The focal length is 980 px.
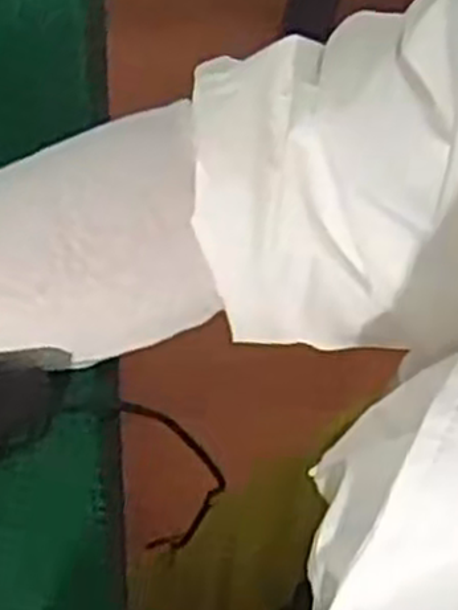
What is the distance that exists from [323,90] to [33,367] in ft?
0.48

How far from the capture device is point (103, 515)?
0.36m

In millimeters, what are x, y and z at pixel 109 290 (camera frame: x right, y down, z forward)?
(-43, -5, 353)

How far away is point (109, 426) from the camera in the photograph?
377 mm

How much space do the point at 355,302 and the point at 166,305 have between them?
0.07m

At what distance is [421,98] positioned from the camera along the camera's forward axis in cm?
32.4

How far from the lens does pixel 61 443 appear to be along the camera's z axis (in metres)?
0.37

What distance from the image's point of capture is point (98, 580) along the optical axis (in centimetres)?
35.6

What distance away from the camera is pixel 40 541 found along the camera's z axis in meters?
0.36

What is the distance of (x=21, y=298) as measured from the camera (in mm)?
345

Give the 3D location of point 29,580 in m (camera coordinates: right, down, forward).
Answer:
(-0.071, 0.098, 0.351)

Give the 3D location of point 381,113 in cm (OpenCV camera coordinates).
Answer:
(5.0, -6.4, 32.6)

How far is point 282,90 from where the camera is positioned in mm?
358

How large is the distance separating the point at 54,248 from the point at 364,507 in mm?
138

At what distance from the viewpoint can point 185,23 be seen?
1535 millimetres
